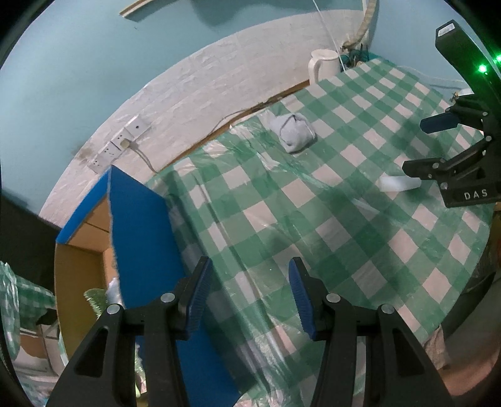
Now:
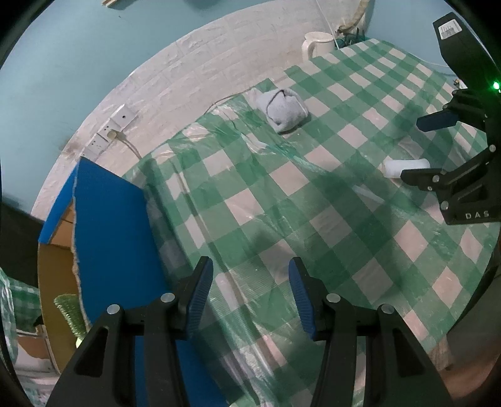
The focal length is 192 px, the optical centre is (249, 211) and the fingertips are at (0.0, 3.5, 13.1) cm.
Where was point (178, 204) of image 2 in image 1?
[200, 212]
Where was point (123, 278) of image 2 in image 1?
[153, 275]
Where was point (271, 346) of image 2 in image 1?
[282, 335]
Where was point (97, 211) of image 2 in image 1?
[128, 215]
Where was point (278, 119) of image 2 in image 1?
[290, 141]
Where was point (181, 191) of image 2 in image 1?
[203, 201]
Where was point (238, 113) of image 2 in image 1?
[253, 133]
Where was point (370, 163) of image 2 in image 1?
[368, 179]
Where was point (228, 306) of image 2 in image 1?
[246, 300]
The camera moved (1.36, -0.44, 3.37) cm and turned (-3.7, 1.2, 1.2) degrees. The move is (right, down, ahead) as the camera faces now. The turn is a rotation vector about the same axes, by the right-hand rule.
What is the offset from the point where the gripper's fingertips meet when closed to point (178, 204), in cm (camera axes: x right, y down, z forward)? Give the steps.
Match in image 1: (200, 212)
Lens distortion: too large to triangulate
Estimated depth ≈ 21.1 cm
Right of the camera ≈ -8.2 cm
Down from the camera ≈ -0.8 cm
Offset = (right, down, depth) − fingertips = (-8.2, -0.8, 21.1) − (0.0, 3.5, 13.1) = (-8.2, -4.3, 8.0) cm
Would closing now pinch that exact spot? no
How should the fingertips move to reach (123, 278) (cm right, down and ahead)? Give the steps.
Match in image 1: (153, 275)
Lens distortion: too large to triangulate
Estimated depth ≈ 13.6 cm
Right of the camera ≈ -11.1 cm
Down from the camera ≈ 6.0 cm
Offset = (right, down, depth) − fingertips = (-11.1, 6.0, 13.6) − (0.0, 3.5, 13.1) = (-11.1, 2.5, 0.5) cm
Would closing now pinch that exact spot? no
